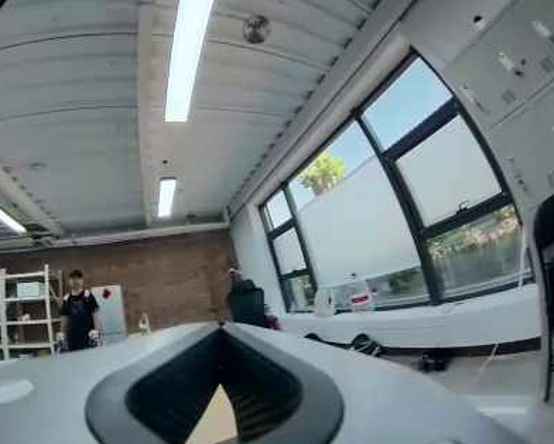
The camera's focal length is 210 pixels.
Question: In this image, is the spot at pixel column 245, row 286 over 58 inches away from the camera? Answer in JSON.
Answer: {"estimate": true}

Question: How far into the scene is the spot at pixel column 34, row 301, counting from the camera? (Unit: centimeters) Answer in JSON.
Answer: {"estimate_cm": 217.7}

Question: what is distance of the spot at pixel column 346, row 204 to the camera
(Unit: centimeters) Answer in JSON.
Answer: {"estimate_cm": 262.9}

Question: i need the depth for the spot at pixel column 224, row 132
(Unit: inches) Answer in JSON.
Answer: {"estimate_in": 95.9}

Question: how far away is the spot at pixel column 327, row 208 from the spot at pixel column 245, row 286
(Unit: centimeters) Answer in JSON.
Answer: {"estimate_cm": 150.0}

